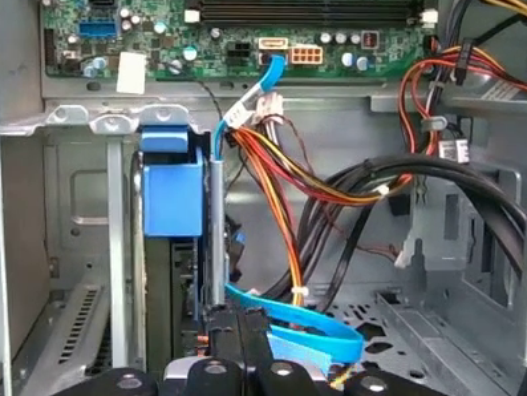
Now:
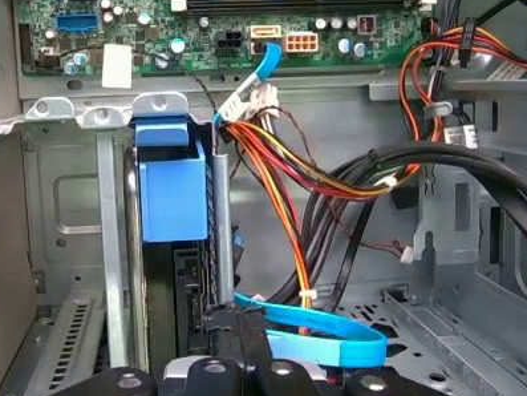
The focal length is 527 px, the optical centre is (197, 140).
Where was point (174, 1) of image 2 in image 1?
[188, 13]
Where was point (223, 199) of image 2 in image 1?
[218, 202]
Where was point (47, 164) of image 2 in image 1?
[65, 158]
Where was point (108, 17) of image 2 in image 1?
[126, 25]
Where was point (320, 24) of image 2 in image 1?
[325, 38]
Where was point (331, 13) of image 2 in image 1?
[336, 28]
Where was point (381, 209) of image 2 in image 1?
[379, 214]
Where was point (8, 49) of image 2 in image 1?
[33, 52]
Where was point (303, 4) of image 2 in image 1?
[310, 19]
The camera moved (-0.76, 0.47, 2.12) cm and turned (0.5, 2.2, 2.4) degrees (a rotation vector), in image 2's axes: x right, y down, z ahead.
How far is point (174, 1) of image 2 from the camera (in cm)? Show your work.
In image 1: (188, 13)
Lens distortion: small
With the camera's turn undone = (188, 13) rotated by (-0.5, -2.2, -2.4) degrees = (163, 19)
Parallax in y = 19 - 1 = 18 px
Pixels from centre = 19 - 140 = -121 px
Depth = (focal length × move down - pixels from centre × move ahead) / parallax = (527 × 0.47 - (-121) × 2.12) / 18 = (247.69 - (-256.52)) / 18 = 504.21 / 18 = 28.0 cm
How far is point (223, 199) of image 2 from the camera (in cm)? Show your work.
In image 1: (218, 202)
Lens distortion: small
With the camera's turn undone = (218, 202) rotated by (-0.5, -2.2, -2.4) degrees = (200, 206)
Parallax in x = 200 - 223 = -23 px
Pixels from centre = 200 - 197 = 3 px
Depth = (focal length × move right - pixels from centre × move ahead) / parallax = (527 × (-0.76) - 3 × 2.12) / (-23) = (-400.52 - 6.36) / (-23) = -406.88 / (-23) = 17.7 cm
